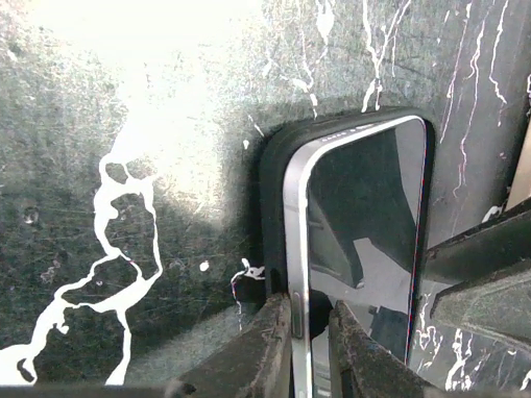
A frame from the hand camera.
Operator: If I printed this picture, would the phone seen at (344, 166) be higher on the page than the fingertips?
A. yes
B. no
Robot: A
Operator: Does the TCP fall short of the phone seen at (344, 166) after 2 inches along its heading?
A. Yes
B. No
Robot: B
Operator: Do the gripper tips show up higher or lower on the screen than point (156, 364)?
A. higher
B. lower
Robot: A
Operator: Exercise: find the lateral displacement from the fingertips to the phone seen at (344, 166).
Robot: Right 11 millimetres
